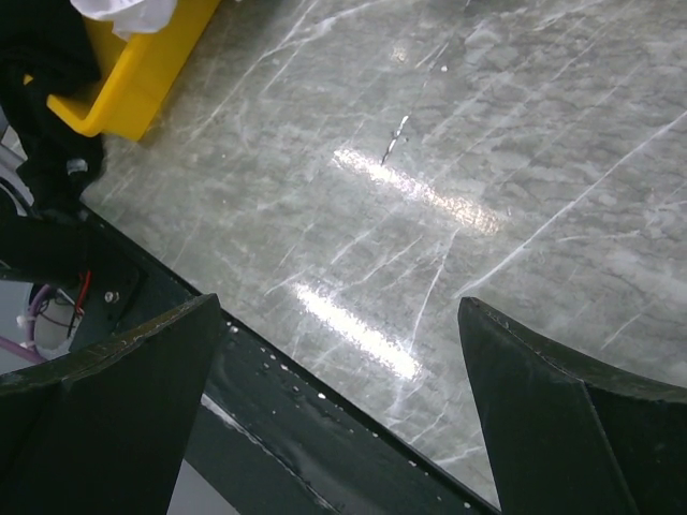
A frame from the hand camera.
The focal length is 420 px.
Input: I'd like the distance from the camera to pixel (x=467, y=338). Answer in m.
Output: 0.142 meters.
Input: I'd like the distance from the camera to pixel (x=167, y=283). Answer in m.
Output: 0.393 meters.
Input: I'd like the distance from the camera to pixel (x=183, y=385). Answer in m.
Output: 0.120 meters.
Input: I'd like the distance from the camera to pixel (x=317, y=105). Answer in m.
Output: 0.360 meters.
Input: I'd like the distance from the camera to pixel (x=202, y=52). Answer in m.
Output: 0.423 meters.
